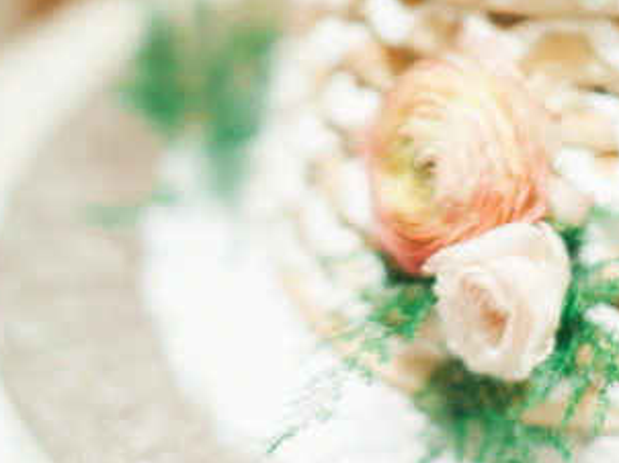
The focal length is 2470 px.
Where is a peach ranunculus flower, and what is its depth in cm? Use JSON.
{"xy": [456, 156], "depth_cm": 61.2}
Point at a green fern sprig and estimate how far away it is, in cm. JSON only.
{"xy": [507, 416], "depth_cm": 64.2}
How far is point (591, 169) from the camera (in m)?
0.64
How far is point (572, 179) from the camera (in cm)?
63.7
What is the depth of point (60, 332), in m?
0.71
